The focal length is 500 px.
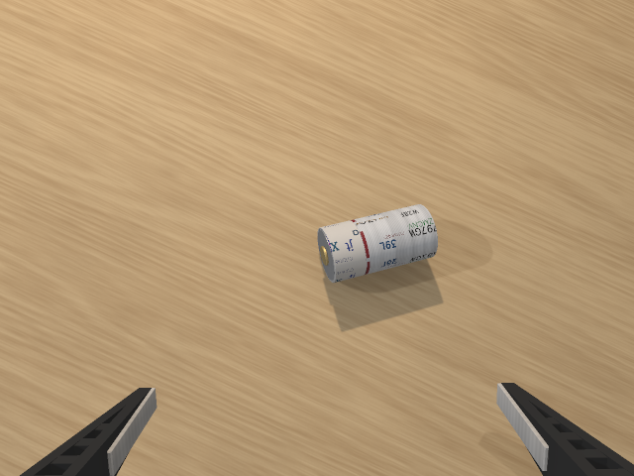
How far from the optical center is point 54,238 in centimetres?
23.0

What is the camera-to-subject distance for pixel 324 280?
24.0cm

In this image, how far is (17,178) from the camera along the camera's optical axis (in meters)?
0.237

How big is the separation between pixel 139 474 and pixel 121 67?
0.195 metres

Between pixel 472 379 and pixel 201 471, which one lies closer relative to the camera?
pixel 201 471

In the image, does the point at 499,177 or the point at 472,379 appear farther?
the point at 499,177

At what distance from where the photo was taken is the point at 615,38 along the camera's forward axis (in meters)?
0.315

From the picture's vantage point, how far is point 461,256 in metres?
0.253

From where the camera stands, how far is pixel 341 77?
0.279m

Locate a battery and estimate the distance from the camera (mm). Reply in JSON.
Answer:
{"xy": [376, 242], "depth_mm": 222}

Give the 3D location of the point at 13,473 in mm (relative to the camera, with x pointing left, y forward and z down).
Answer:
(119, 198, 92)

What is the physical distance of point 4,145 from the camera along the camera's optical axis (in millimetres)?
241

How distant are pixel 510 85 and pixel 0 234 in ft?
0.907

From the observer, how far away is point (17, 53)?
258 mm

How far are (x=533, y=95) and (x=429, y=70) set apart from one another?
0.063m

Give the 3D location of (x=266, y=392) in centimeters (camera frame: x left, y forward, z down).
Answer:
(2.2, 22.0, 6.7)

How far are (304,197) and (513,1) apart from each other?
7.52 inches

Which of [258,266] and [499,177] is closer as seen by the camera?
[258,266]
